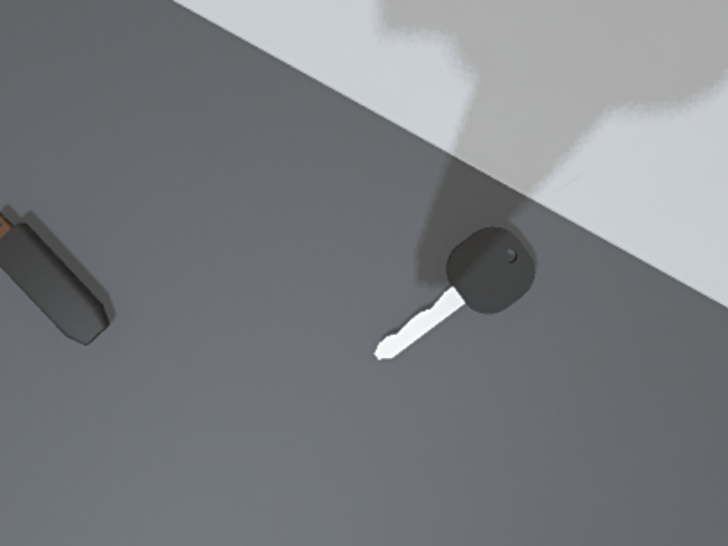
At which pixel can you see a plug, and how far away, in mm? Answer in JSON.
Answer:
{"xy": [45, 280], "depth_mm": 217}

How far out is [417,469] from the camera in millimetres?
226

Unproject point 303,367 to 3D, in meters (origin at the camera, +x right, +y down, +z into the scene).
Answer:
(-0.019, 0.030, 0.225)

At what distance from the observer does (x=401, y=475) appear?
0.226 m

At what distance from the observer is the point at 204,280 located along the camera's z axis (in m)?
0.224

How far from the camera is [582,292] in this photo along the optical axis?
0.730 ft

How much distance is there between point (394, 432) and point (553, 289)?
67mm

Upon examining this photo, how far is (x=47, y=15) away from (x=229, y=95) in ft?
0.198

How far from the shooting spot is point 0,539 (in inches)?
9.04

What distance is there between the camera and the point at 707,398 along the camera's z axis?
0.224 meters

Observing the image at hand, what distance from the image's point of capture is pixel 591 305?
0.223 m

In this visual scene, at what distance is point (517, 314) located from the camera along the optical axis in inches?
8.78

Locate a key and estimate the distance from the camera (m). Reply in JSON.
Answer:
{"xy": [473, 283], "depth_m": 0.219}

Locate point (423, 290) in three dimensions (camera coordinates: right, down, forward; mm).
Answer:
(18, 6, 223)
